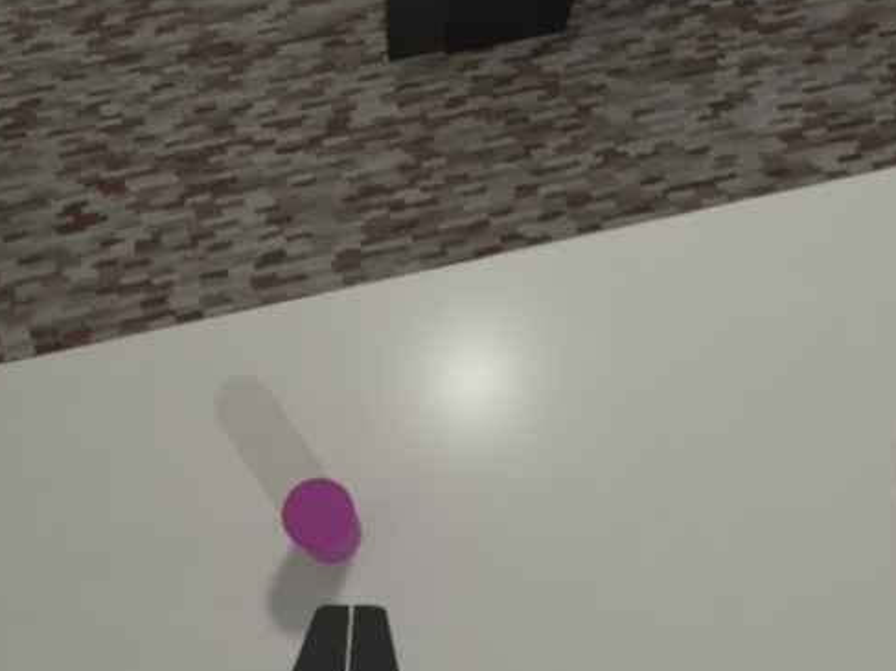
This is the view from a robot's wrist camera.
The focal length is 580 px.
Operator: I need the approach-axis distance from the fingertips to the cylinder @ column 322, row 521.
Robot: 3.9 inches
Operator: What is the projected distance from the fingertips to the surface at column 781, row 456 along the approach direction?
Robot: 6.2 inches
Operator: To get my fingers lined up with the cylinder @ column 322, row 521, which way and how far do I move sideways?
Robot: 0.7 inches left
